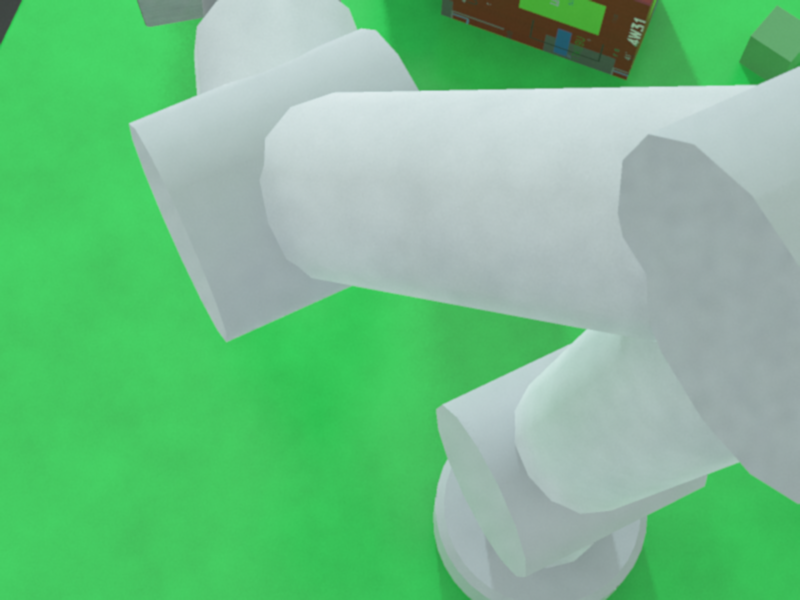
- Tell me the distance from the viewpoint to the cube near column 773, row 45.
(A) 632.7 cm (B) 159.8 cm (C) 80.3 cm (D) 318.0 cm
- C
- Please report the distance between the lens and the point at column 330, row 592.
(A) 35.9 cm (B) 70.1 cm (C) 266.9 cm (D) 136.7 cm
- B
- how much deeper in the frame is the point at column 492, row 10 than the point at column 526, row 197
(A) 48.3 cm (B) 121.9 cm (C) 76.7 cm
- A
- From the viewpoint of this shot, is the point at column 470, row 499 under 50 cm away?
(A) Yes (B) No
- B
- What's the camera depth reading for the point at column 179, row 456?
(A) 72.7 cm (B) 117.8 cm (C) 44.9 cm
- A
